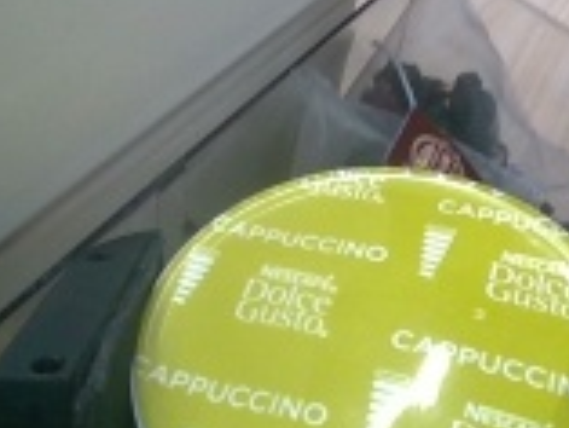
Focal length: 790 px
| pixel <161, 306> camera distance | 3.4 inches |
| pixel <440, 34> depth | 6.9 inches |
| straight-line distance pixel <161, 306> to the yellow-green coffee capsule at <393, 382> | 1.0 inches |
| the yellow-green coffee capsule at <393, 382> depth | 3.1 inches |
| depth to pixel <487, 281> | 3.3 inches |
